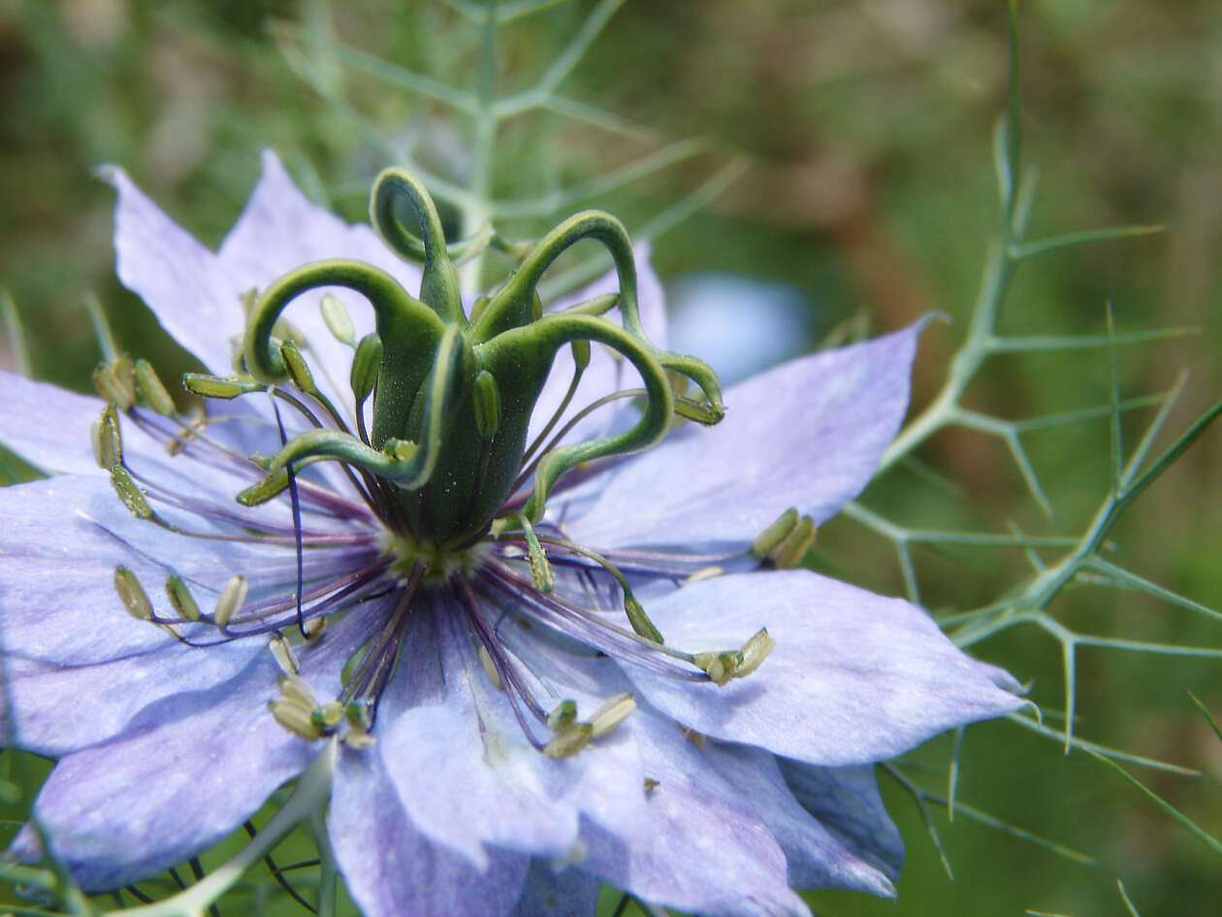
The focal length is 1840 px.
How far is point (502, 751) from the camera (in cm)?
6.9
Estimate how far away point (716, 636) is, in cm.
7.6
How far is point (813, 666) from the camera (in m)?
0.073
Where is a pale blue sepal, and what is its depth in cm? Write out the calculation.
Position in the image: (818, 669)
Edges: (627, 666), (1023, 702)
Size in the image = sqrt((1023 - 627)^2 + (702 - 666)^2) = 398 px
Physical size: about 1.6 cm
Distance from the camera = focal length * physical size / size in the image = 1840 * 1.6 / 398 = 7.4 cm
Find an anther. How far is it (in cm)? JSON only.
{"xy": [219, 385], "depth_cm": 7.4}
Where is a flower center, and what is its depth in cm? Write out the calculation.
Position in the image: (422, 478)
Edges: (94, 444), (803, 537)
Size in the image = sqrt((803 - 94)^2 + (537 - 444)^2) = 715 px
Physical size: about 2.9 cm
Distance from the camera = focal length * physical size / size in the image = 1840 * 2.9 / 715 = 7.5 cm
